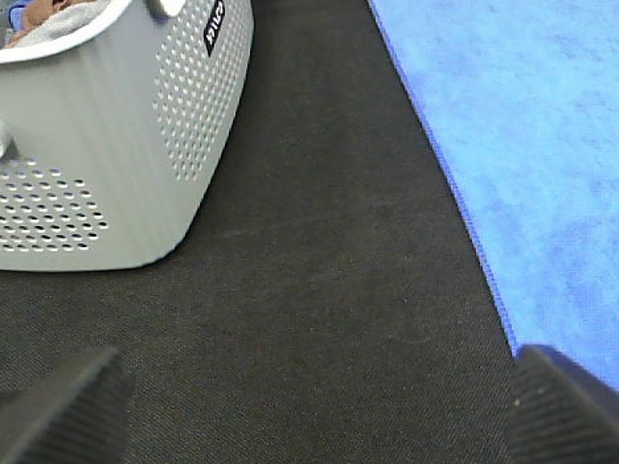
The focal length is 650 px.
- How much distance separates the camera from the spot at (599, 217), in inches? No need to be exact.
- 18in.
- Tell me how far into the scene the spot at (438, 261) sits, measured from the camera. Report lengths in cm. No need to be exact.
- 45cm.
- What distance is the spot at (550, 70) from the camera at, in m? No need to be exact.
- 0.56m.
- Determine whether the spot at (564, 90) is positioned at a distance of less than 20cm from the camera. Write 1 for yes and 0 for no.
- 0
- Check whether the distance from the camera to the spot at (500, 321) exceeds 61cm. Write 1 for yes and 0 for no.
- 0
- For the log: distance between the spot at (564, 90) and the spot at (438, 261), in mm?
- 211mm.
